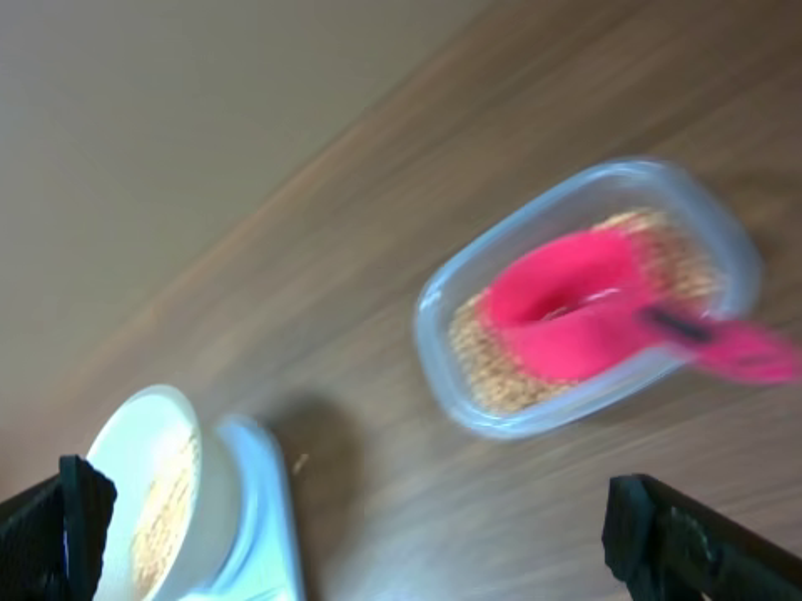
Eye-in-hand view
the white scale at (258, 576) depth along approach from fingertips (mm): 206
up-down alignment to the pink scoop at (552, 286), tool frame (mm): down 50
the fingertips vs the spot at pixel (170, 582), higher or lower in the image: higher
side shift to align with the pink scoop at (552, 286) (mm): right 109
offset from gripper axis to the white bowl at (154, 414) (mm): left 177, then down 212
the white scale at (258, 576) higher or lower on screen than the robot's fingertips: lower
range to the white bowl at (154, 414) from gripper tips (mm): 413
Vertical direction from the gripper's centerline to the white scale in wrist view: down
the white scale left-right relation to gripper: left
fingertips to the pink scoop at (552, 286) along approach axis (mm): 213
